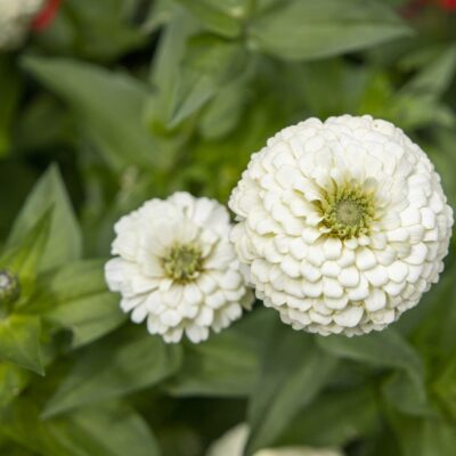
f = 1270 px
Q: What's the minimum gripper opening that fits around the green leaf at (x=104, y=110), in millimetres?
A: Somewhere near 28 mm.
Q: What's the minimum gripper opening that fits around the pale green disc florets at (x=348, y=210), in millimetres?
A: Somewhere near 16 mm.
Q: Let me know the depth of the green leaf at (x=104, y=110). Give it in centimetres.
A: The depth is 48 cm.
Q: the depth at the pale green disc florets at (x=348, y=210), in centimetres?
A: Roughly 36 cm.
